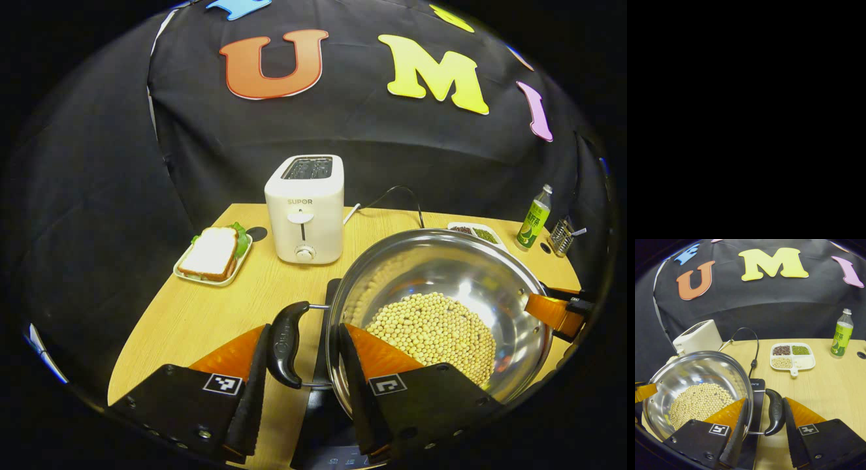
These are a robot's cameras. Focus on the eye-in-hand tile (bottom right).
[request] The induction cooktop at x=757, y=407 — depth?
[reply] The induction cooktop at x=757, y=407 has a depth from the camera of 18.7 centimetres.
[request] How do the spot at x=707, y=323 and the tabletop at x=842, y=392 compare, which is closer to the camera?
[reply] From the camera's viewpoint, the closer of the spot at x=707, y=323 and the tabletop at x=842, y=392 is the tabletop at x=842, y=392.
[request] I'm trying to tell which is farther from the camera, the spot at x=736, y=287 or the spot at x=729, y=329.
[reply] Of the spot at x=736, y=287 and the spot at x=729, y=329, the more distant from the viewpoint is the spot at x=729, y=329.
